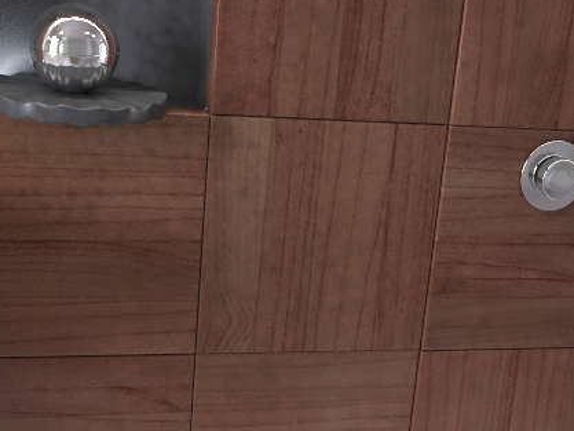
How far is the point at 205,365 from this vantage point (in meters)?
1.61

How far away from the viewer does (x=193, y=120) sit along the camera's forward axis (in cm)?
152

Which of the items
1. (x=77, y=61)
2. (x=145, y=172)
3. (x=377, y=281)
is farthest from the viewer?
(x=377, y=281)

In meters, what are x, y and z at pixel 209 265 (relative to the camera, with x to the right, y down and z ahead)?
(-0.10, 0.06, 1.58)

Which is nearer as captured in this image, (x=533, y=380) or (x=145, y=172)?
(x=145, y=172)

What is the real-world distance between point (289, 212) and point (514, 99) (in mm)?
333

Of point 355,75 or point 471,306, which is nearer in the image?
point 355,75

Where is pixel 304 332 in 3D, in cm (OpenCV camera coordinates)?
(2, 16, 164)

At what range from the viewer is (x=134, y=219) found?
1535 millimetres

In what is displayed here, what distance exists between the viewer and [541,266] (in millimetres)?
1690

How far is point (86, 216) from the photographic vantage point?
1.52 meters

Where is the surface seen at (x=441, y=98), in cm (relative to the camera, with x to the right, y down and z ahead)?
(20, -15, 159)

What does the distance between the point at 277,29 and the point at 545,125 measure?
0.39m

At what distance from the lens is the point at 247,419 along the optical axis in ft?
5.41

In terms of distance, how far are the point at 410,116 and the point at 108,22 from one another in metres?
0.41

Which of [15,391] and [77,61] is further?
[15,391]

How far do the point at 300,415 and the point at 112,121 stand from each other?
0.52m

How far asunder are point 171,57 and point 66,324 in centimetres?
37

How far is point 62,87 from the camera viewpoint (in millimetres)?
1433

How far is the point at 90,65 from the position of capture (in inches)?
55.6

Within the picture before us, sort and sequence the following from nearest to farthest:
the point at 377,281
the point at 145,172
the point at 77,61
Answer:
1. the point at 77,61
2. the point at 145,172
3. the point at 377,281

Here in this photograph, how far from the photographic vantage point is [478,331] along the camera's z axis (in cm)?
170
